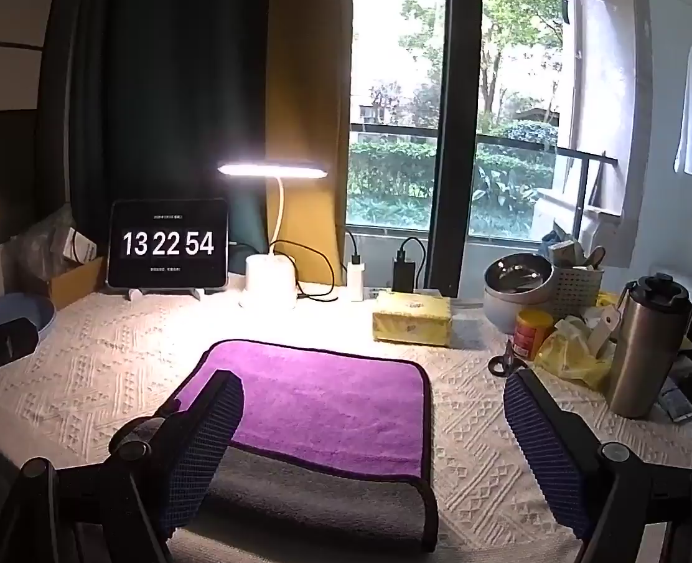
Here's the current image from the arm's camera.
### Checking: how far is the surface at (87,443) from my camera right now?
31.5 centimeters

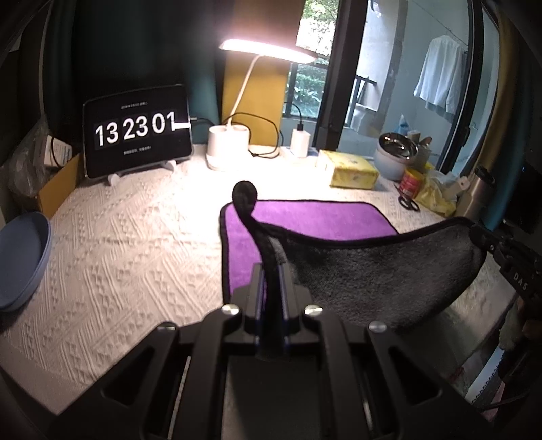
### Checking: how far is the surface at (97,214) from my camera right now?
26.0 centimeters

